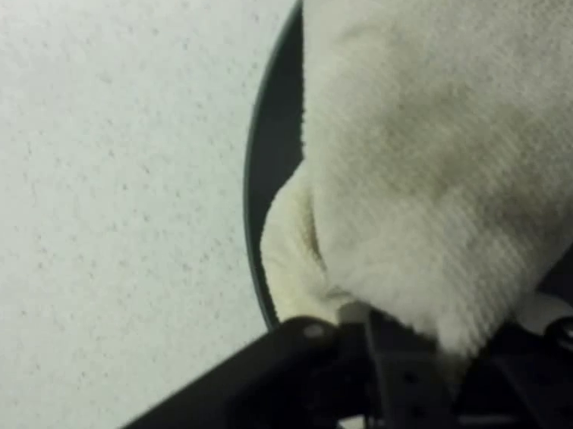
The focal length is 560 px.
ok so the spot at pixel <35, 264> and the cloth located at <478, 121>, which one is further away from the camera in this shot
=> The farther one is the spot at pixel <35, 264>.
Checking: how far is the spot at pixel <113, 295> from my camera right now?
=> Roughly 0.297 metres.
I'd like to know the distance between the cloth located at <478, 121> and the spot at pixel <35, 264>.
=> Around 0.271 metres.
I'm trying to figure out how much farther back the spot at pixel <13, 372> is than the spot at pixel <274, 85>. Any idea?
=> The gap is 0.133 metres.
